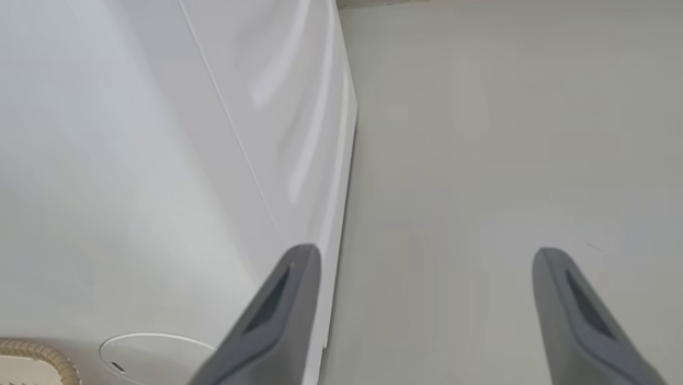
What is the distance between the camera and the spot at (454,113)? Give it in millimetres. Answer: 713
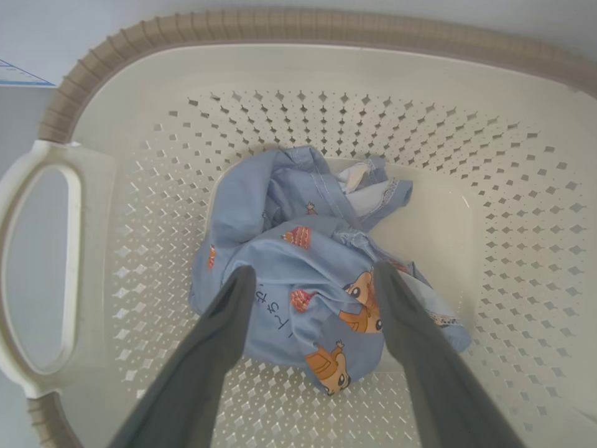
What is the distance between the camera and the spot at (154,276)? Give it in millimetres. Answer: 220
